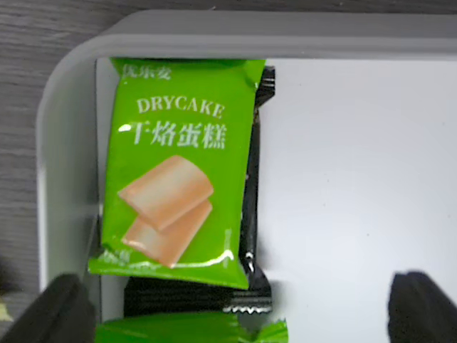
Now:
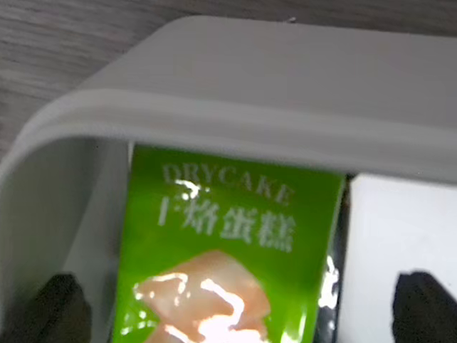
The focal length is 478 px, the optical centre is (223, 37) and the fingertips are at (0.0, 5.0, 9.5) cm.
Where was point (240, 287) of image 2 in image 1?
[193, 180]
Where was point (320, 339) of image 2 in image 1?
[247, 206]
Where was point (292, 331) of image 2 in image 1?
[230, 207]
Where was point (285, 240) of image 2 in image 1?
[221, 141]
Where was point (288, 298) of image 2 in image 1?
[226, 183]
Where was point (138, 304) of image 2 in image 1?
[121, 203]
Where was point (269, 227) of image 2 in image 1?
[210, 134]
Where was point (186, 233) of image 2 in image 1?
[154, 146]
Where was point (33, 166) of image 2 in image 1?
[60, 90]
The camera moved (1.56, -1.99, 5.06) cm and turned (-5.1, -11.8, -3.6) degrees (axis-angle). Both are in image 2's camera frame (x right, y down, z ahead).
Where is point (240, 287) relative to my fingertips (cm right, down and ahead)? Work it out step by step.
Same point in image 1: (193, 180)
Lens distortion: small
Corrected for the turn = (193, 180) rotated by (5.1, 11.8, 3.6) degrees = (284, 136)
Parallax in y = 136 - 287 = -151 px
Pixels from centre = 136 - 37 = 99 px
Depth = (focal length · move down - pixels from centre · move ahead) / parallax = (478 · (-1.99) - 99 · 5.06) / (-151) = (-951.22 - 500.94) / (-151) = -1452.16 / (-151) = 9.6 cm
Right of the camera ≈ 0.3 cm
Down from the camera ≈ 4.7 cm
Offset = (right, down, depth) - fingertips = (0.3, 4.7, 9.6) - (0.0, 5.0, 9.5) = (0.3, -0.3, 0.1) cm
Between the fingers? yes
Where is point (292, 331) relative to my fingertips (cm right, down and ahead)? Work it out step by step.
Same point in image 1: (230, 207)
Lens distortion: small
Corrected for the turn = (230, 207) rotated by (5.1, 11.8, 3.6) degrees = (319, 167)
Parallax in y = 167 - 331 = -164 px
Pixels from centre = 167 - 37 = 130 px
Depth = (focal length · move down - pixels from centre · move ahead) / parallax = (478 · (-1.99) - 130 · 5.06) / (-164) = (-951.22 - 657.8) / (-164) = -1609.02 / (-164) = 9.8 cm
Right of the camera ≈ 1.4 cm
Down from the camera ≈ 5.7 cm
Offset = (right, down, depth) - fingertips = (1.4, 5.7, 9.8) - (0.0, 5.0, 9.5) = (1.4, 0.7, 0.3) cm
Between the fingers? yes
